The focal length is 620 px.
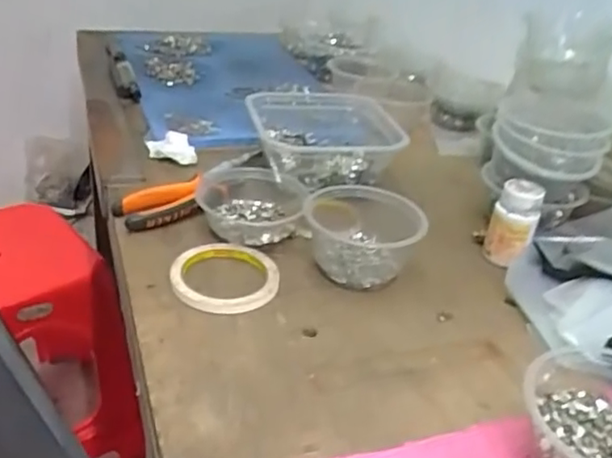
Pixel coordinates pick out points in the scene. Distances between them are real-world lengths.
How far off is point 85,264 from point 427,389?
66.3 centimetres

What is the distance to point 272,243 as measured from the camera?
2.011 feet

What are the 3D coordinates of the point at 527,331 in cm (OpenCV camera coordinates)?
(19.7, 9.1, 55.0)

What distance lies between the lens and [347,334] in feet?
1.73

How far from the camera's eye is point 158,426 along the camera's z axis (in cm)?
42.6

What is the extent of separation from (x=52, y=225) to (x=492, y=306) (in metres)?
0.76

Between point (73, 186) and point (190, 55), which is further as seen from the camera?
point (73, 186)

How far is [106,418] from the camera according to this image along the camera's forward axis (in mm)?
1090

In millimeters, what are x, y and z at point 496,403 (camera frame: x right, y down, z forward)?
(148, 135, 478)

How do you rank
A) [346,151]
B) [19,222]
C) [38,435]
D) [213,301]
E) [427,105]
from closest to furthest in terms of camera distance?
[213,301], [346,151], [38,435], [427,105], [19,222]

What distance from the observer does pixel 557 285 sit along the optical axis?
1.951 ft

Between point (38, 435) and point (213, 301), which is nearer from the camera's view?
point (213, 301)

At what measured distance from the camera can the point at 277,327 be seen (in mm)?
523

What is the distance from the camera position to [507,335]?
54.9 cm

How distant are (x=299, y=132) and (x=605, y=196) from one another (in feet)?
1.23

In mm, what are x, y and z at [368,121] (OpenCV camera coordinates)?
(85, -147, 841)

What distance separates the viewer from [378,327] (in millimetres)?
545

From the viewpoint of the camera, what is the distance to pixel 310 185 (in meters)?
0.70

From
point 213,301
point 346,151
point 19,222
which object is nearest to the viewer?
point 213,301

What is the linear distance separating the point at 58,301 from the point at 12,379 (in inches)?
9.92

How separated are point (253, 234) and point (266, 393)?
19.1 centimetres

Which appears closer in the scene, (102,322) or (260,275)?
(260,275)

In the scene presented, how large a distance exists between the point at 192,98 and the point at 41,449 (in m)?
0.52
